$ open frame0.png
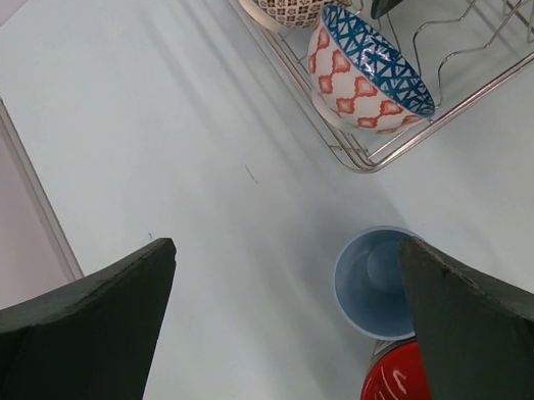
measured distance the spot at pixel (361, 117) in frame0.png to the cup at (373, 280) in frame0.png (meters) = 0.165
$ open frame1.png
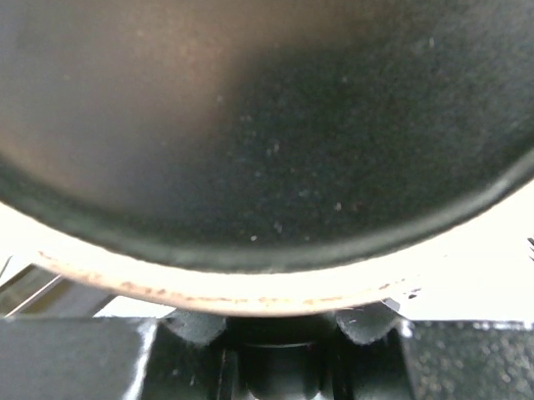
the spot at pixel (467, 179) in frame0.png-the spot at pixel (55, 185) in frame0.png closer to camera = spot at pixel (467, 179) in frame0.png
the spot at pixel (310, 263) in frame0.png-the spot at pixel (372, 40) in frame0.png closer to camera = spot at pixel (372, 40) in frame0.png
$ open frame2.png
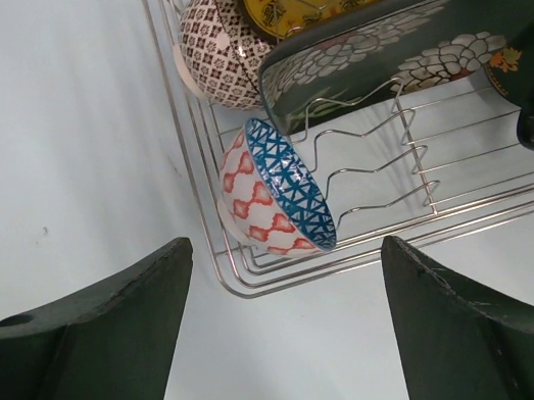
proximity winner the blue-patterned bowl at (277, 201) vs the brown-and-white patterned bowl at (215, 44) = blue-patterned bowl
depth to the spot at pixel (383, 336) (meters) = 0.369
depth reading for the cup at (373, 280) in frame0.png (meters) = 0.369
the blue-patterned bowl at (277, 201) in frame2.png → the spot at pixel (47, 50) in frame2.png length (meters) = 0.332
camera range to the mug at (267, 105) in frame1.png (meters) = 0.068
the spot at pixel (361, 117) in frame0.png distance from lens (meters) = 0.279
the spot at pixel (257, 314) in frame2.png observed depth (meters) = 0.377
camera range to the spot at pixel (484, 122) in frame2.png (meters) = 0.385
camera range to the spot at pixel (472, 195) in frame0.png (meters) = 0.342
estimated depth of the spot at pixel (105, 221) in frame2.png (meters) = 0.396
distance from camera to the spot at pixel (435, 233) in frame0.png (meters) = 0.352
